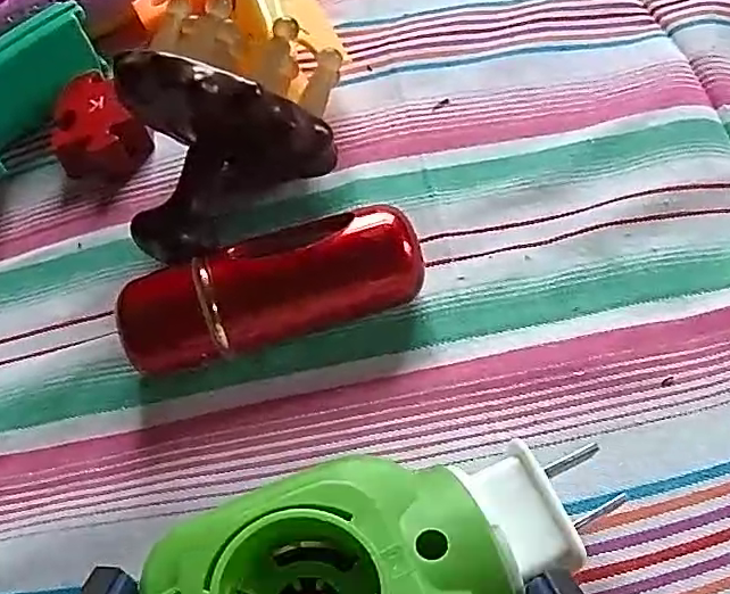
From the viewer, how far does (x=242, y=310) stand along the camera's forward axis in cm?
15.8

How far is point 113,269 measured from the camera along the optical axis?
19.4cm

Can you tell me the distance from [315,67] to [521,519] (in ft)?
0.404

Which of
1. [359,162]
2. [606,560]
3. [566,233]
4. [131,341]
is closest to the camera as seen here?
[606,560]

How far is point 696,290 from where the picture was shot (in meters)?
0.168

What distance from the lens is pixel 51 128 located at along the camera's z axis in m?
0.236

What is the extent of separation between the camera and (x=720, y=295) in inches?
6.58

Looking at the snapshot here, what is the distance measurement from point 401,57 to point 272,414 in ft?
0.437

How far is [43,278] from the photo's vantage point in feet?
0.647

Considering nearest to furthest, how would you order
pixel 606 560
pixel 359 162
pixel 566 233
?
1. pixel 606 560
2. pixel 566 233
3. pixel 359 162

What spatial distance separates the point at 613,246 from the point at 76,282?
0.151m

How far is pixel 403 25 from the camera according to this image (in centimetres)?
23.9

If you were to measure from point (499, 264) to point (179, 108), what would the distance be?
89 mm

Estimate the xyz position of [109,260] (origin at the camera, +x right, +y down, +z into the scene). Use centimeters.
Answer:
(-7.5, -1.2, 19.7)

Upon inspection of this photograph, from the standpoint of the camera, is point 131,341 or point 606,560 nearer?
point 606,560

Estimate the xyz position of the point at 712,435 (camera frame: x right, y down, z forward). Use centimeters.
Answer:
(8.2, 3.0, 14.7)

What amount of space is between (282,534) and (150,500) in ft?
0.205

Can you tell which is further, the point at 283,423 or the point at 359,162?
the point at 359,162

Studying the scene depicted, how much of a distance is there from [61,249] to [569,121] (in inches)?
6.32

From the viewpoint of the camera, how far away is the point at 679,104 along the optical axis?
204 mm

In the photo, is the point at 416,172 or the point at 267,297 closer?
the point at 267,297

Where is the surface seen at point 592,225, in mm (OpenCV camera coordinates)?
(61, -20, 181)

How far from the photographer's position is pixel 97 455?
0.530ft
